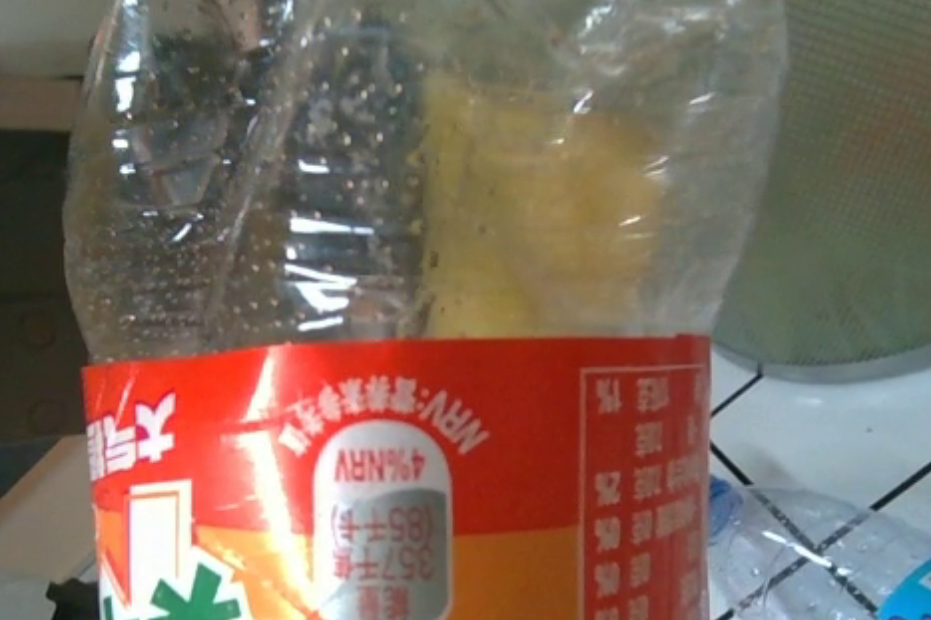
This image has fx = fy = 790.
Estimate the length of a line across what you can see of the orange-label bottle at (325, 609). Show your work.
True span ≈ 4.9 cm
Endpoints: (102, 609), (704, 609)
Span in pixels = 704 − 102 = 602 px
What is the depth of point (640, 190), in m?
0.064
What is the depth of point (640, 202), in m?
0.064
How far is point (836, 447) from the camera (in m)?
0.372
